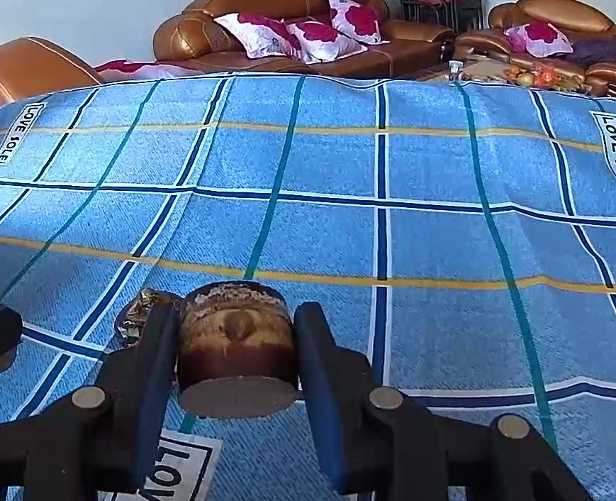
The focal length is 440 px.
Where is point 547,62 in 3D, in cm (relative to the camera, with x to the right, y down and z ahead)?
(164.2, -115.0, 237.3)

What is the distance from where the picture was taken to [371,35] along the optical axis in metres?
2.72

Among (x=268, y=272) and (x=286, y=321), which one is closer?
(x=286, y=321)

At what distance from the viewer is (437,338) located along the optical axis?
0.685ft

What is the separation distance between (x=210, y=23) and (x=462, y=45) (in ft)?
6.28

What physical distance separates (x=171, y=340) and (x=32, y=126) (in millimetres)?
422

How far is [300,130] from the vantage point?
357 mm

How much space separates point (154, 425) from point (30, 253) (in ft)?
0.82

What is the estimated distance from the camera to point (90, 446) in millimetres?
65

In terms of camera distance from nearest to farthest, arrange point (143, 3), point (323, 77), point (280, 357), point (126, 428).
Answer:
point (126, 428) → point (280, 357) → point (323, 77) → point (143, 3)

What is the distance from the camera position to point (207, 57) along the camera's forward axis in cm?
210.4

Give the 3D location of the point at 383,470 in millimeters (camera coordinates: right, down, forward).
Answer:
(14, 38, 69)

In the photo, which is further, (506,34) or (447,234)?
(506,34)

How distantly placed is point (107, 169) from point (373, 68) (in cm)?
236.7

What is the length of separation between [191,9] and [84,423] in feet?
8.98

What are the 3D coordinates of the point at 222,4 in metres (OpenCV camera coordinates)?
(-0.477, -1.477, 2.288)

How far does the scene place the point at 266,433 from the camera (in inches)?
6.68

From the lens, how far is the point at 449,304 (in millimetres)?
227

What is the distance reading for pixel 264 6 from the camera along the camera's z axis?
2.44 m

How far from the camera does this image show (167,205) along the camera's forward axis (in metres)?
0.31

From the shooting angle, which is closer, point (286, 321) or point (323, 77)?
point (286, 321)

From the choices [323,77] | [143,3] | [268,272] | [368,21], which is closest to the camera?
[268,272]

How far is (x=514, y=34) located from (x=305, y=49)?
1.73m
